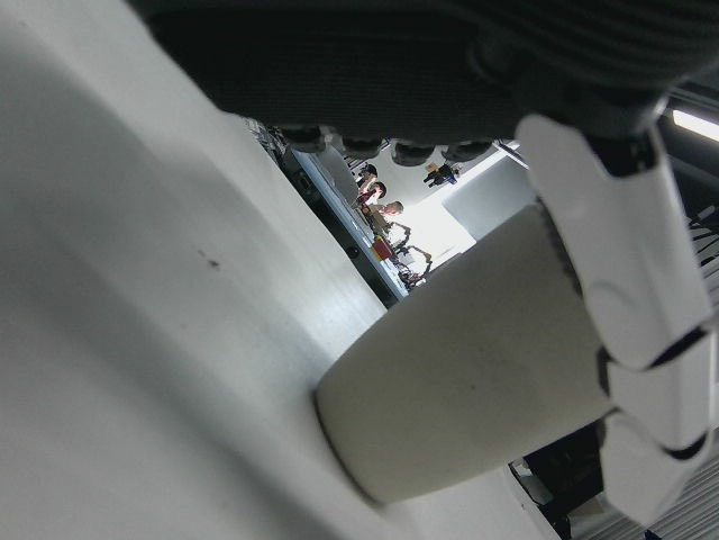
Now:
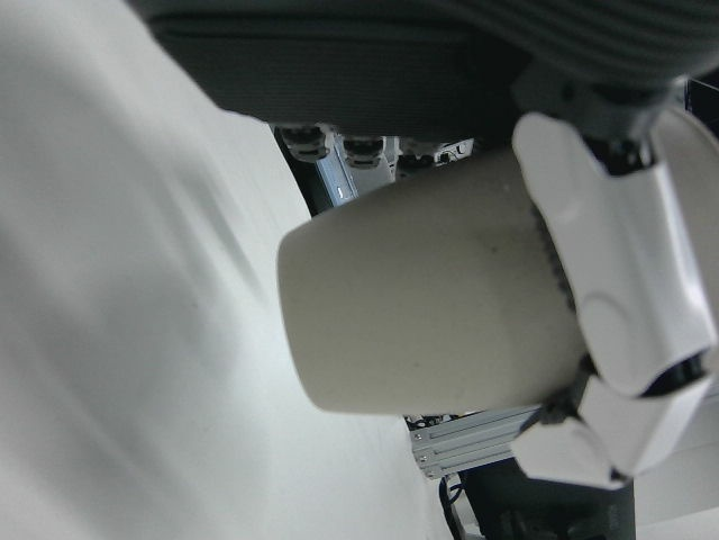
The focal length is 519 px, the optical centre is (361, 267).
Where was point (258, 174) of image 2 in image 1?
[325, 250]
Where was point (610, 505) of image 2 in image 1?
hidden
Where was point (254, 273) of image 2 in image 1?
hidden
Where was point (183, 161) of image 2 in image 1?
[311, 278]
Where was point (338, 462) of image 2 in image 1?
hidden
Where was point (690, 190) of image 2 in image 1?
out of view
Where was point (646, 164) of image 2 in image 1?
on the gripper
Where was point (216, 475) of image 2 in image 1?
[438, 509]
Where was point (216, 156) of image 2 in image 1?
[312, 258]
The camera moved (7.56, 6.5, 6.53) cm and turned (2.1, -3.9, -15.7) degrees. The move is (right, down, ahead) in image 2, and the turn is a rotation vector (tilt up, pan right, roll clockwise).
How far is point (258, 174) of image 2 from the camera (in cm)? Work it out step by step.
Match in image 1: (325, 250)
Lens distortion: small
Corrected for the turn = (325, 250) rotated by (-2.1, 3.9, 15.7) degrees = (363, 265)
Shift in x = 363 - 258 = 105 px
Pixels from centre = 363 - 361 = 2 px
Depth = (focal length × move right - pixels from centre × move ahead) / shift = (519 × 7.56 - 2 × 6.53) / 105 = (3923.64 - 13.06) / 105 = 3910.58 / 105 = 37.2 cm
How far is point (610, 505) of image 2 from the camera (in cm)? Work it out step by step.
Match in image 1: hidden, so can't triangulate
Estimated depth ≈ 104.1 cm
